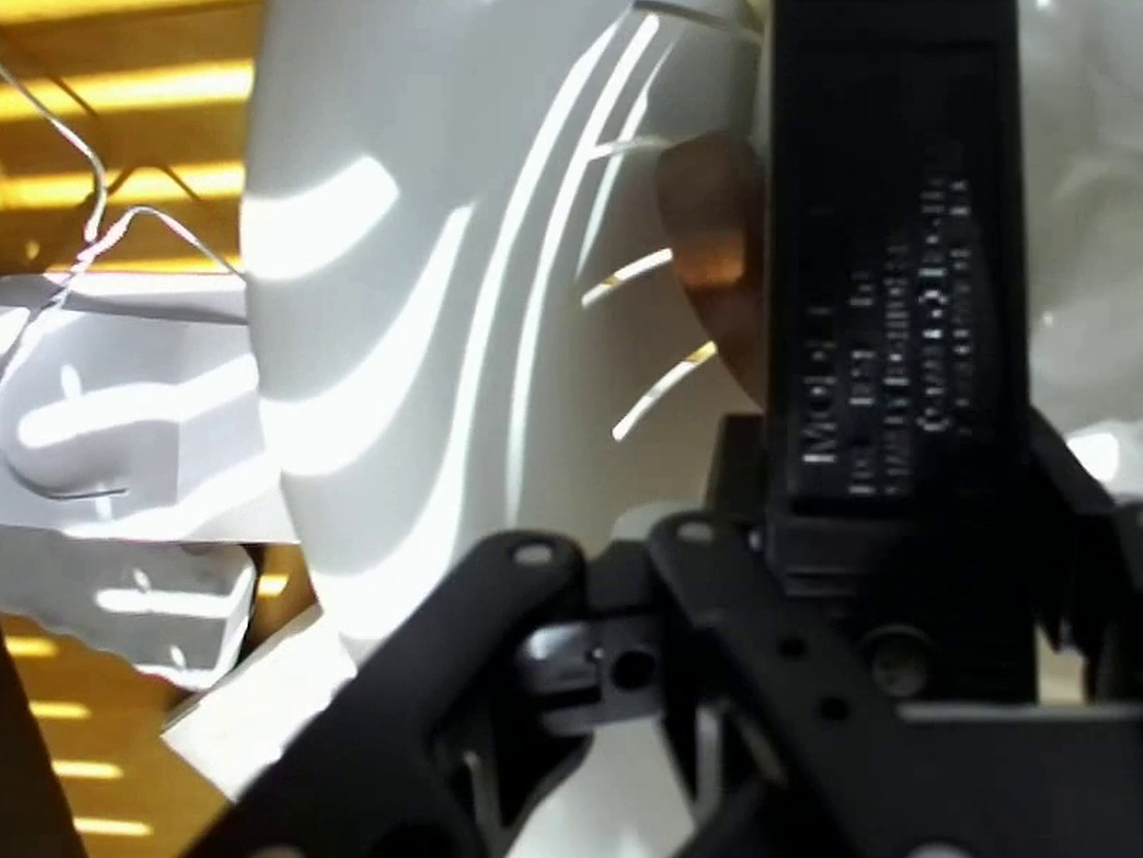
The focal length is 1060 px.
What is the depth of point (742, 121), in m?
0.23
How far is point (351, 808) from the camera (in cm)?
8.4
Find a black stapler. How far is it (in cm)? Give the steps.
Pixel: (893, 210)
Edges: (769, 298), (1024, 295)
Size in the image = sqrt((1024 - 769)**2 + (298 - 295)**2) = 255 px
Actual size ~ 3.5 cm
Depth = focal length * actual size / size in the image = 1060 * 3.5 / 255 = 14.5 cm
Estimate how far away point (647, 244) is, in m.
0.23
